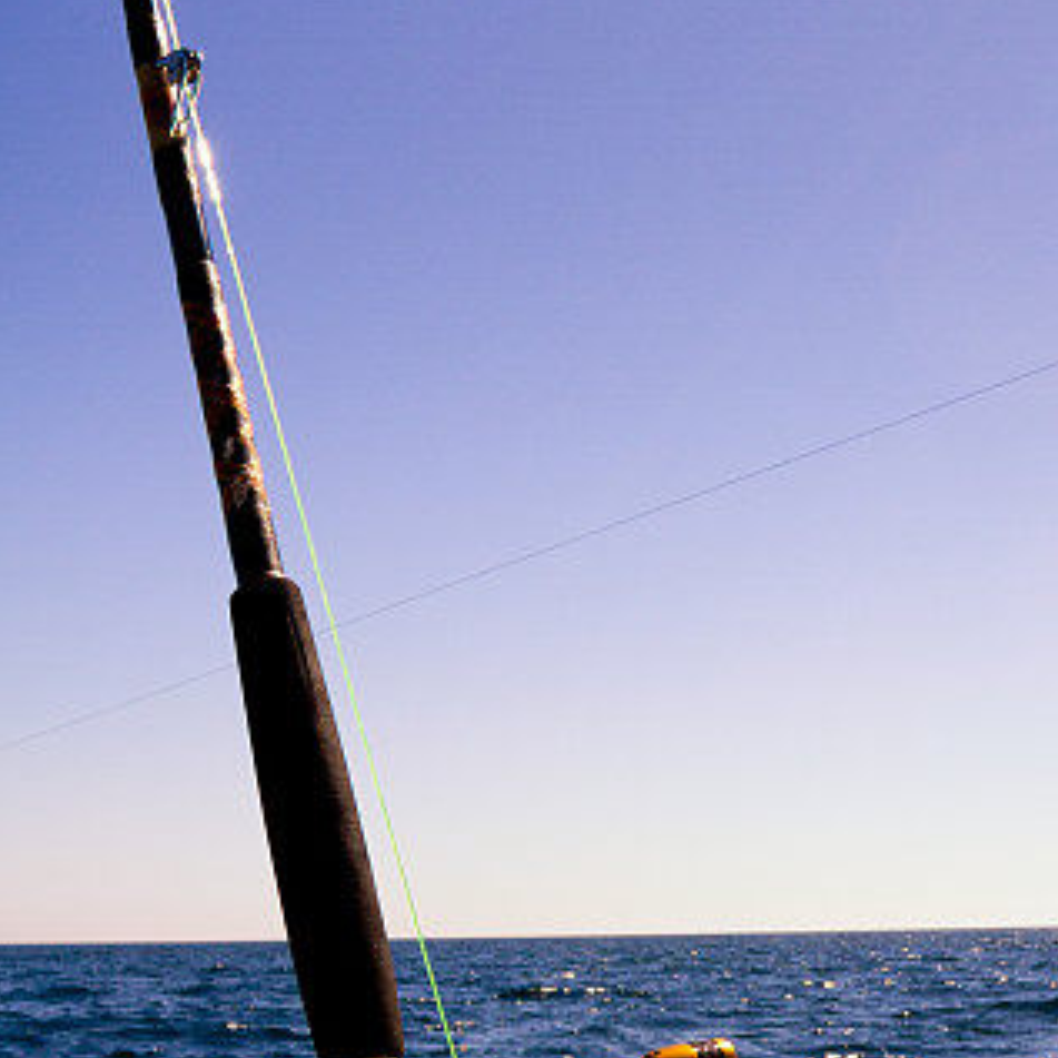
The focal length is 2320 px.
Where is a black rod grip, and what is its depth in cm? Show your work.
Pixel: (315, 829)
Opposite edges: (261, 575), (362, 1056)
Span in the image = sqrt((362 - 261)^2 + (1056 - 575)^2) = 491 px
Physical span ≈ 20.5 cm
Depth = focal length * physical span / span in the image = 2320 * 20.5 / 491 = 96.9 cm
